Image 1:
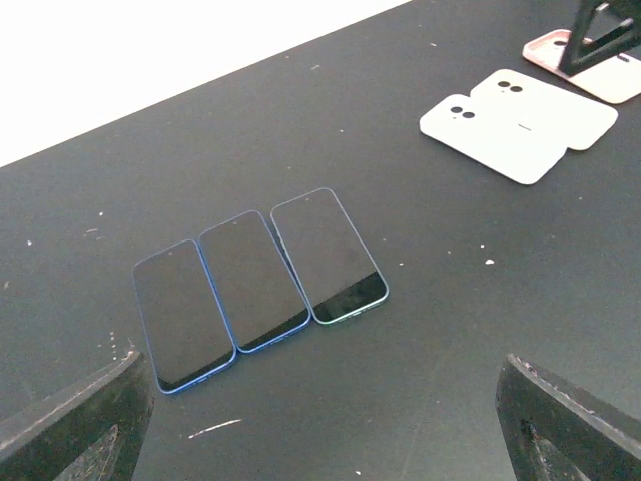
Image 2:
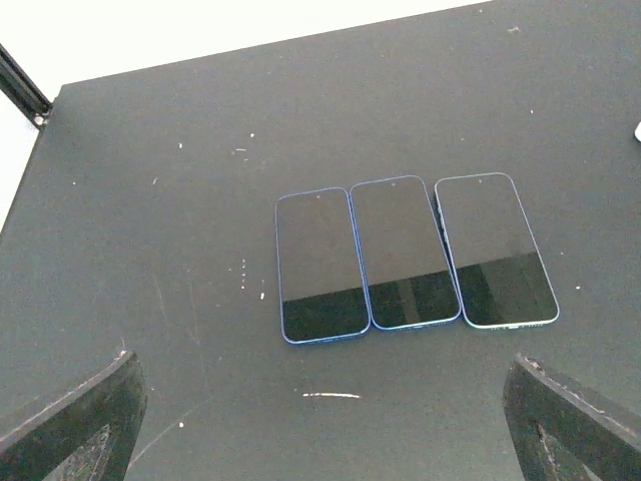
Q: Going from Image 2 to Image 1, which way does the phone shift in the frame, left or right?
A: left
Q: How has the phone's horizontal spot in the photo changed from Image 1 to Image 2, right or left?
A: right
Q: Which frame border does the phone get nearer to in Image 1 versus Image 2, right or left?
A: left
